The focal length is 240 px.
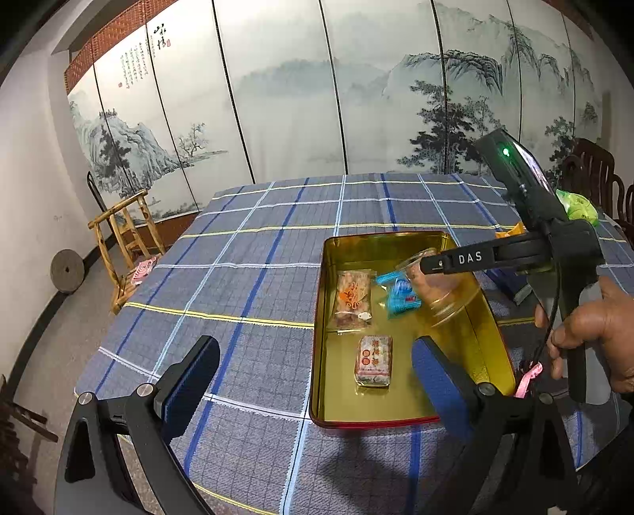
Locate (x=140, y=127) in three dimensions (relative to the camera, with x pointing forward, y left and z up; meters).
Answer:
(1.042, 1.102, 0.892)

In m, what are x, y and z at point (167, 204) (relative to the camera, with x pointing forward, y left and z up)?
(1.437, 1.036, 0.457)

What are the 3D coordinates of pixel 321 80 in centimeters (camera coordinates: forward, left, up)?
(84.3, -2.7, 83.5)

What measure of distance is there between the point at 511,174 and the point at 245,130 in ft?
4.012

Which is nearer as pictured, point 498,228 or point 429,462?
point 429,462

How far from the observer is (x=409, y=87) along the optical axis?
0.787 m

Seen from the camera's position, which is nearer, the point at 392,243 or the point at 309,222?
the point at 392,243

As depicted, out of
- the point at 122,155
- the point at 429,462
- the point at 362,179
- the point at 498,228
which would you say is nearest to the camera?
the point at 429,462

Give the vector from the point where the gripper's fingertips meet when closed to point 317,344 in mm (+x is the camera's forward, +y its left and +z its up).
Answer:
(87, -3, -34)

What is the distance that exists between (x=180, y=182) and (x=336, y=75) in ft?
3.658

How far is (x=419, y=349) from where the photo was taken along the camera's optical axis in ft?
0.336

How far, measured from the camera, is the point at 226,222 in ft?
1.748

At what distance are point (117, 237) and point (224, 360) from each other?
122.0cm

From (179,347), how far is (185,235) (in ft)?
1.103

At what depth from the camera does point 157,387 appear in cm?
6.7

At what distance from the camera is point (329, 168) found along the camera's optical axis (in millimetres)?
1132

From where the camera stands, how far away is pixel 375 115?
0.914 meters

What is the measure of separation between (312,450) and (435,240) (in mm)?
295

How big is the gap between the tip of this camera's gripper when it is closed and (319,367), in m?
0.100

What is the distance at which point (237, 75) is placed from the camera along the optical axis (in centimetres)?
84.2

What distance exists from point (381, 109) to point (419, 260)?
0.970 m

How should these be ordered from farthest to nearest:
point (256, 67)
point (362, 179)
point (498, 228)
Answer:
point (256, 67), point (362, 179), point (498, 228)

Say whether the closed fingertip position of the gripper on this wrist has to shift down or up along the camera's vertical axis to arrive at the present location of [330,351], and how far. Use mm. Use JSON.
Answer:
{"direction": "down", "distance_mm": 52}

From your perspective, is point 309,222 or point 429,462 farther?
point 309,222

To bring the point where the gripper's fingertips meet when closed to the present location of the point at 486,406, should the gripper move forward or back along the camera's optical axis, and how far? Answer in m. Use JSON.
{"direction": "back", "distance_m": 0.075}

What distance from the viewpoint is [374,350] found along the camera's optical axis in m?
0.217

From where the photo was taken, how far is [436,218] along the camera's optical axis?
1.377 ft
